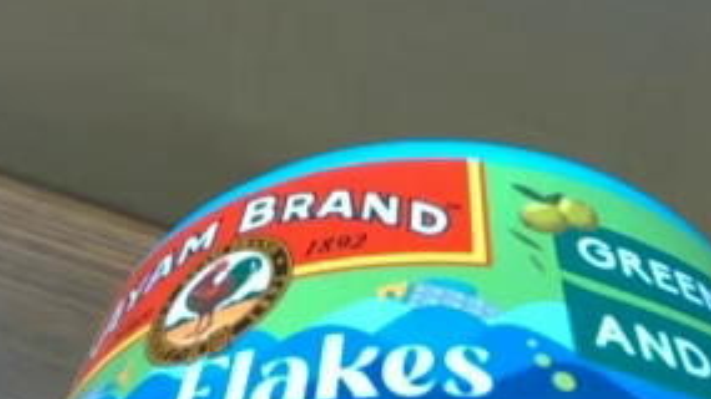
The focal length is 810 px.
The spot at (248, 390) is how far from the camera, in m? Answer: 0.062 m.
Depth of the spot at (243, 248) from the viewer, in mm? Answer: 77 mm.
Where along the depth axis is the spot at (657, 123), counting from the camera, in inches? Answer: 7.9 in.
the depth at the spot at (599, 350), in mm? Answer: 62 mm.
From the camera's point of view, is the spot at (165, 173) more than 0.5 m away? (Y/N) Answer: N.
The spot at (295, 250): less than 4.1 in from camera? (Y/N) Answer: Y.
